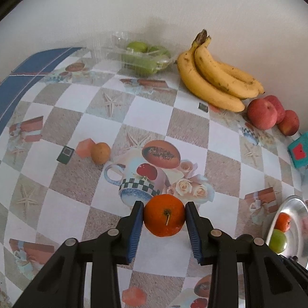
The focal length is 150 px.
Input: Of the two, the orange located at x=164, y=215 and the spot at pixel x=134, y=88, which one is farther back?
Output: It's the spot at pixel x=134, y=88.
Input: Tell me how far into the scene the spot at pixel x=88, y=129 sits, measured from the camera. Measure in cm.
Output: Around 19.9 centimeters.
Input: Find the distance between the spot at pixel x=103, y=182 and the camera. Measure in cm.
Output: Its depth is about 17.1 centimeters.
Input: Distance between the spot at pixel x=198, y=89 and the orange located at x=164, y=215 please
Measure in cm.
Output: They're about 23.9 centimeters apart.
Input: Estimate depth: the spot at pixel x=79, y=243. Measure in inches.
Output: 2.6 inches from the camera.
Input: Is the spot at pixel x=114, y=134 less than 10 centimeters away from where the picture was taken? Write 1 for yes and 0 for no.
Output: 0
